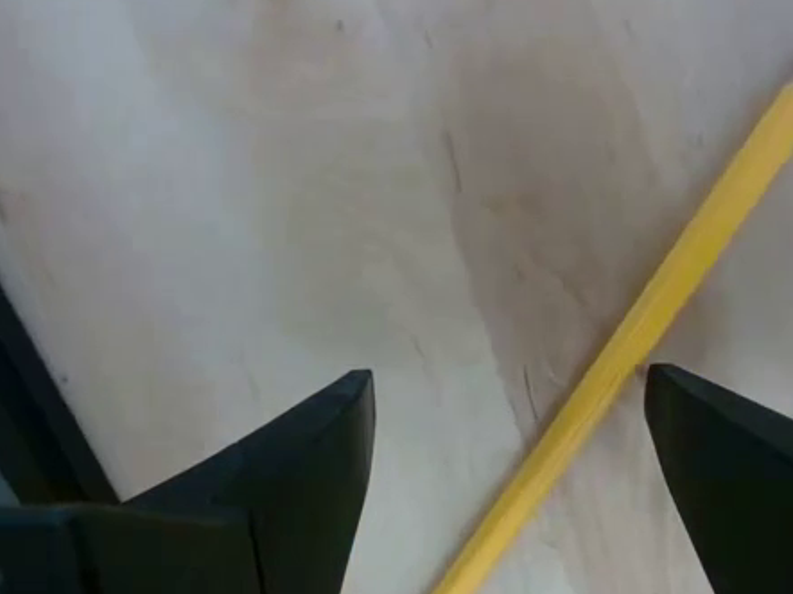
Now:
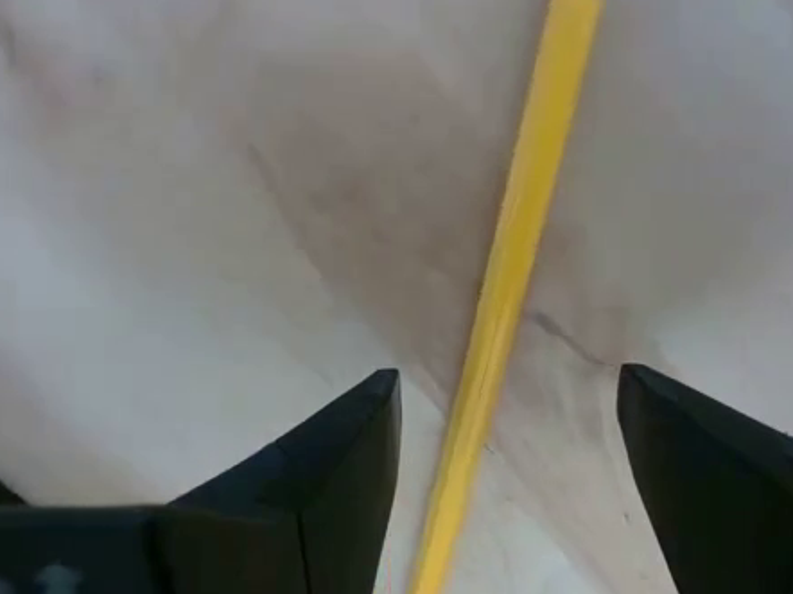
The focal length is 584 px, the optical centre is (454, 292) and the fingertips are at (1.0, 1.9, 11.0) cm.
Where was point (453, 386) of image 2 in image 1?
[545, 417]
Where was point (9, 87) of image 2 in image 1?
[248, 12]
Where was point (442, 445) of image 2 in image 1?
[511, 476]
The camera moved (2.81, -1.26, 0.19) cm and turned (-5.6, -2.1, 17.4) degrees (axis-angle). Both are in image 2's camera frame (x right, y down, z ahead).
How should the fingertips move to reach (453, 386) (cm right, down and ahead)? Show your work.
Match in image 1: (545, 417)
Lens distortion: small
With the camera's turn undone = (545, 417) rotated by (5.6, 2.1, -17.4) degrees = (590, 324)
Shift in x = 590 - 453 = 137 px
Pixels from centre = 590 - 454 = 136 px
Depth = (focal length * move right - pixels from centre * move ahead) / shift = (584 * 2.81 - 136 * 0.19) / 137 = (1641.04 - 25.84) / 137 = 1615.2 / 137 = 11.8 cm
Right of the camera = (x - centre x) * depth / focal length = (453 - 454) * 11.8 / 584 = 0.0 cm
Down from the camera = (y - centre y) * depth / focal length = (386 - 292) * 11.8 / 584 = 1.9 cm
From the fingertips = (right, down, depth) - fingertips = (0.0, 1.9, 11.8) - (1.0, 1.9, 11.0) = (-1.0, 0.0, 0.8) cm
If I closed now, would that point be between the fingertips? maybe
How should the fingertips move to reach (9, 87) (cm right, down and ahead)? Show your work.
Match in image 1: (248, 12)
Lens distortion: small
With the camera's turn undone = (248, 12) rotated by (5.6, 2.1, -17.4) degrees = (177, 20)
Shift in x = 177 - 9 = 168 px
Pixels from centre = 177 - 454 = -277 px
Depth = (focal length * move right - pixels from centre * move ahead) / shift = (584 * 2.81 - (-277) * 0.19) / 168 = (1641.04 - (-52.63)) / 168 = 1693.67 / 168 = 10.1 cm
Right of the camera = (x - centre x) * depth / focal length = (9 - 454) * 10.1 / 584 = -7.7 cm
Down from the camera = (y - centre y) * depth / focal length = (87 - 292) * 10.1 / 584 = -3.5 cm
From the fingertips = (right, down, depth) - fingertips = (-7.7, -3.5, 10.1) - (1.0, 1.9, 11.0) = (-8.7, -5.4, -0.9) cm
If I closed now, would that point be between the fingertips? no
